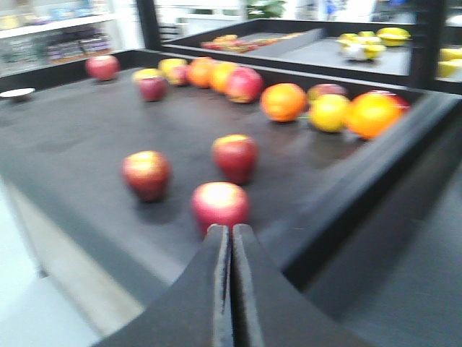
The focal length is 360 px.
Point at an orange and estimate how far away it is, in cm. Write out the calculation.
Pixel: (283, 100)
Edges: (282, 83), (282, 121)
Size in pixels = 121 - 83 = 38 px
Actual size ≈ 9.1 cm
Distance from the camera = focal length × actual size / size in pixels = 360 × 9.1 / 38 = 86.2 cm
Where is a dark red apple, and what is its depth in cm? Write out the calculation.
Pixel: (234, 152)
Edges: (213, 159), (256, 159)
Size in pixels = 256 - 213 = 43 px
Actual size ≈ 7.4 cm
Distance from the camera = focal length × actual size / size in pixels = 360 × 7.4 / 43 = 62.0 cm
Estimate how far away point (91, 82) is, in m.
1.32
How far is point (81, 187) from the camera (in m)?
0.66
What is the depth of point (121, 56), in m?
1.46
